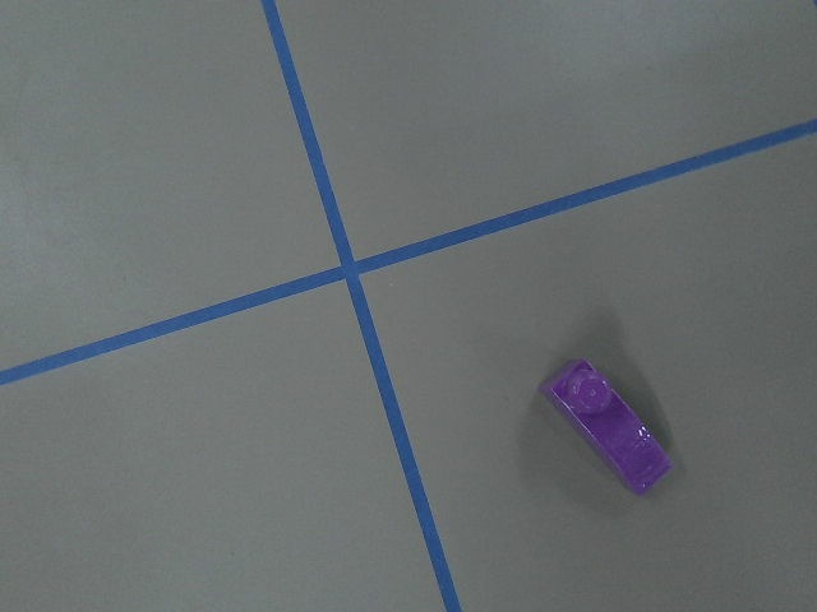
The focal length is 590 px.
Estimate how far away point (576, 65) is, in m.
0.445
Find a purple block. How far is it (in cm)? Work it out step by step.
Location: (580, 389)
Edges: (560, 370), (658, 479)
Size in pixels = √((658 − 560)² + (479 − 370)²) = 147 px
Actual size ≈ 9.5 cm
Distance = focal length × actual size ÷ size in pixels = 590 × 9.5 ÷ 147 = 38.1 cm
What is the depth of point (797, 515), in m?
0.408
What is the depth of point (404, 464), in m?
0.415
